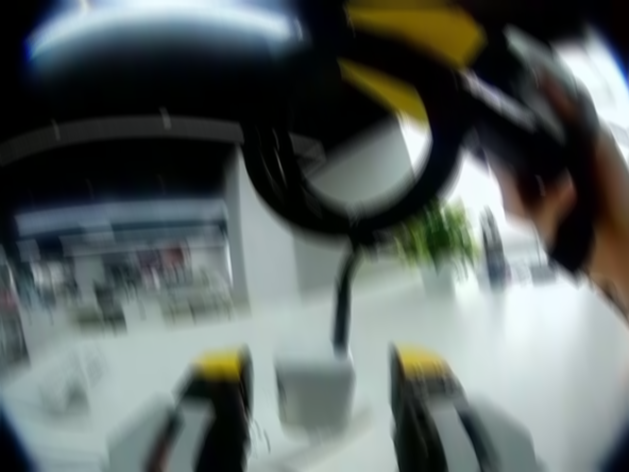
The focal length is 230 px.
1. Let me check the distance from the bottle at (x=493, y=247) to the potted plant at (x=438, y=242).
8 in
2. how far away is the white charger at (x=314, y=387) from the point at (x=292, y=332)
19 in
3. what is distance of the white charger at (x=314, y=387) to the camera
3 in
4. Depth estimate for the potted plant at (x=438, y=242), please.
28 in
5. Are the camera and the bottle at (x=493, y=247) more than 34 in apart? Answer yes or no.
No
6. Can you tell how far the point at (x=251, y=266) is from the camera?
108 in
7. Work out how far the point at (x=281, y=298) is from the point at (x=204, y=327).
92 in
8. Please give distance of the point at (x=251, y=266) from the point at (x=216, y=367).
110 in
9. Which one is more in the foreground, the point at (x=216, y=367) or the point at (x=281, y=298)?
The point at (x=216, y=367)
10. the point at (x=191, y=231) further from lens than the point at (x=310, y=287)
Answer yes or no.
Yes
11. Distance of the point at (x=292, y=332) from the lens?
21 in
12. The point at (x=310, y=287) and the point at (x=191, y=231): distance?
115 in
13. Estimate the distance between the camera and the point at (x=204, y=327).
25 in
